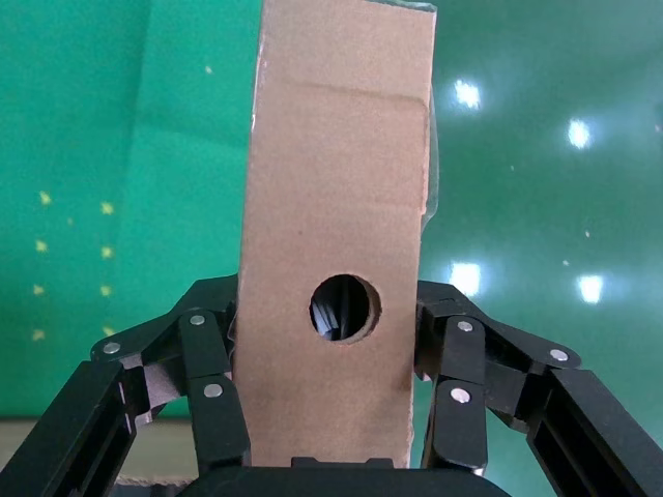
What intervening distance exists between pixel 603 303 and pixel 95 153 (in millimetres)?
897

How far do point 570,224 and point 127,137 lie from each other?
77.7 centimetres

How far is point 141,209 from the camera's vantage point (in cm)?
55.9

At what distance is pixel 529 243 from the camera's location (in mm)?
834

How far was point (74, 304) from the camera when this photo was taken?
509mm

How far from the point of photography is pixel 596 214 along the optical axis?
90.6 cm

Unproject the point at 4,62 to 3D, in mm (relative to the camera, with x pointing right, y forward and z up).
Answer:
(-395, 513, 226)

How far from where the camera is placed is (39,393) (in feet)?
1.589

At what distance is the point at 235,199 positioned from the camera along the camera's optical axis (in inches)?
24.06

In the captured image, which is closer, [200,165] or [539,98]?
[200,165]

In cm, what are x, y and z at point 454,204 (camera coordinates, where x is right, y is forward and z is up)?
(20.6, 78.9, 7.5)

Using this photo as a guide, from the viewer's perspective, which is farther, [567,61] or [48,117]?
[567,61]

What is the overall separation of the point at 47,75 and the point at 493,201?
0.710 meters

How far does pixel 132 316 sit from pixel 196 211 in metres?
0.157

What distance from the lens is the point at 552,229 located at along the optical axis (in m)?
0.859

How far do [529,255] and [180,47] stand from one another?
0.667m

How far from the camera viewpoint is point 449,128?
800 mm

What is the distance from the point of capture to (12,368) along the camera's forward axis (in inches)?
18.74

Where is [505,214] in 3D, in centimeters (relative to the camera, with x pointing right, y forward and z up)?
(30.3, 82.2, 5.9)

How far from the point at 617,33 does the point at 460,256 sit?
64.4cm
